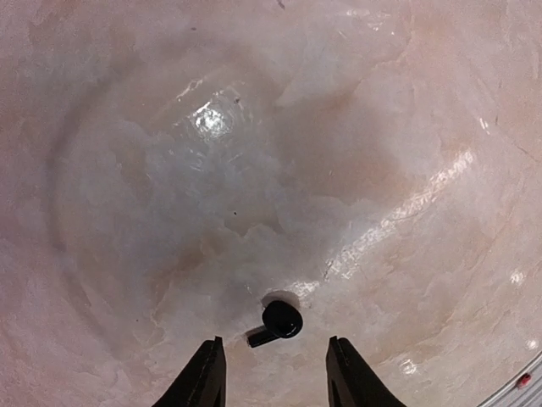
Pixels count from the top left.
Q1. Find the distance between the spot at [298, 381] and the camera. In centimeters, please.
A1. 14.5 cm

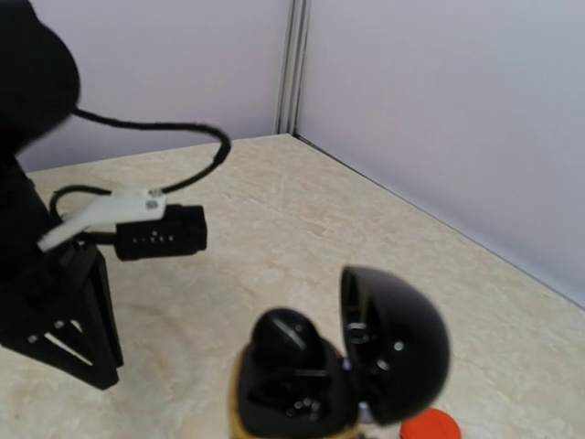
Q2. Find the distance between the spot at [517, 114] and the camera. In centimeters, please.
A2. 59.1 cm

